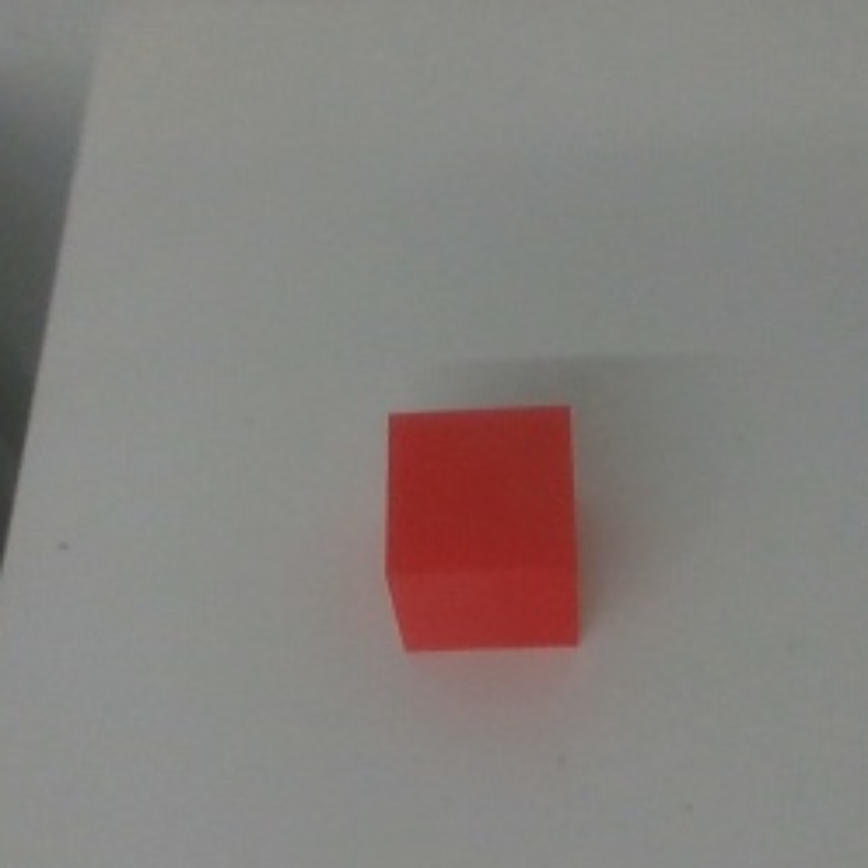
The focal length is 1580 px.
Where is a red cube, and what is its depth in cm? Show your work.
Pixel: (481, 537)
Edges: (475, 409), (485, 647)
Size in pixels = sqrt((485 - 475)^2 + (647 - 409)^2) = 238 px
True size ≈ 6.7 cm
Distance from the camera = focal length * true size / size in pixels = 1580 * 6.7 / 238 = 44.5 cm
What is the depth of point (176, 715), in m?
0.45
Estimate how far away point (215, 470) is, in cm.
49.3
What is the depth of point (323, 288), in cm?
52.5
